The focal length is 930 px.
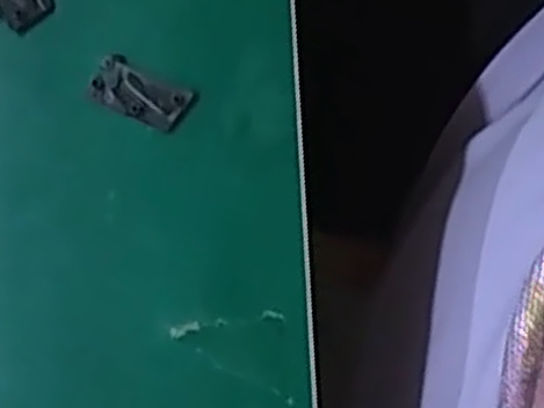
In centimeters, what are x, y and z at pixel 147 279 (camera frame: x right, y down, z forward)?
(-4.1, 2.5, 30.7)

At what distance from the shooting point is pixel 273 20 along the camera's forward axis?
320mm

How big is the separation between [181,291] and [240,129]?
2.31 inches

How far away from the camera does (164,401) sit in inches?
11.95

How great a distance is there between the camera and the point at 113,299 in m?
0.31

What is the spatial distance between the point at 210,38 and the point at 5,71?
2.82 inches

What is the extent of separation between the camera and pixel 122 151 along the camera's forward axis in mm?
315

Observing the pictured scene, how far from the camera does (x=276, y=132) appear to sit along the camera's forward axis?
31.7cm

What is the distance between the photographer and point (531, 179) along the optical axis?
356 millimetres

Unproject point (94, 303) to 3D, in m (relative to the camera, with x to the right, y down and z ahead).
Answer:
(-0.059, 0.033, 0.307)

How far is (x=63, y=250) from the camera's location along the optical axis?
309mm

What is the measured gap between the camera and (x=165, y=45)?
12.61 inches

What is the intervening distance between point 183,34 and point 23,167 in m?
0.07

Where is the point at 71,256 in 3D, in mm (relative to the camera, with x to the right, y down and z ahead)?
(-67, 18, 309)

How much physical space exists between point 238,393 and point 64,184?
0.09 metres

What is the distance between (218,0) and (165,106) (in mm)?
42

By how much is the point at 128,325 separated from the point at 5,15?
11.6 cm

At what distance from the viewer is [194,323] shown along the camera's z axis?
30.5 centimetres
